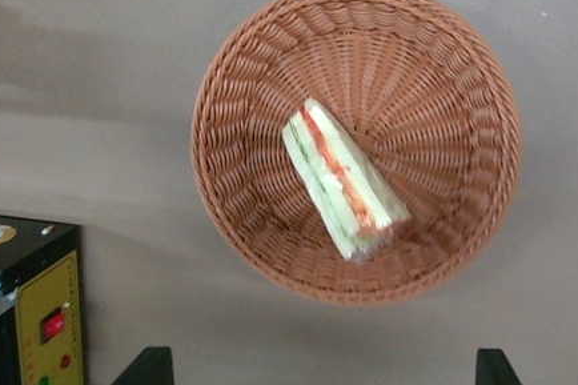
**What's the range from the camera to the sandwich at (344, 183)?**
around 0.422 meters

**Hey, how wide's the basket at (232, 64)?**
around 0.289 meters

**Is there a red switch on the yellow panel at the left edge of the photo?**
Yes, the yellow panel has a red switch.

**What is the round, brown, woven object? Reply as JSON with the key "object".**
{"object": "basket"}

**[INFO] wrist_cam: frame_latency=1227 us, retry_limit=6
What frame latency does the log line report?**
1227 us

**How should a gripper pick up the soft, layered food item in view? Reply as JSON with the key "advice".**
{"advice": "Grip it gently across its narrow sides and lift slowly, so the layers aren't squashed."}

